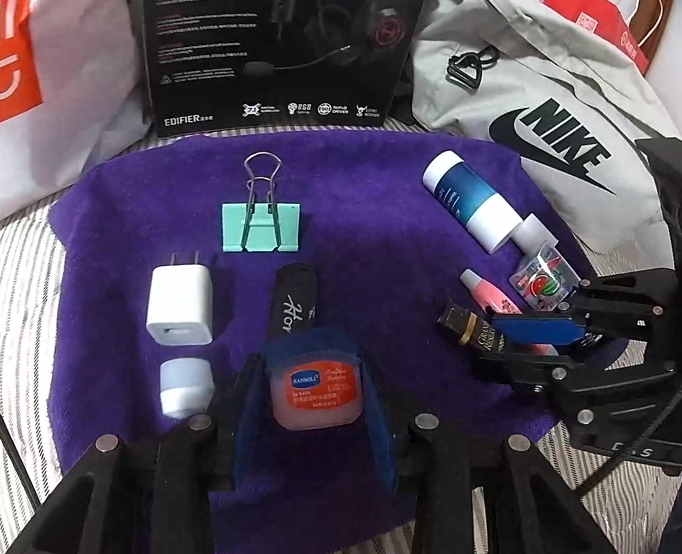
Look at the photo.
<question>Work out how far point 527,240 is from the camera's viewpoint.</question>
<answer>20.5 centimeters</answer>
<question>camera to point 507,308 distance pls</question>
<answer>17.4 centimeters</answer>
<question>Need depth of point 456,141 from the camera.</question>
<answer>23.3 centimeters</answer>
<question>Estimate the distance from the camera to point 204,107.</question>
<answer>20.4 centimeters</answer>
<question>If you measured from the camera, would point 451,106 or point 477,365 be closer?</question>
<answer>Point 477,365</answer>
<question>What's the distance to point 291,457 from the camera position?</question>
<answer>11.8 centimeters</answer>
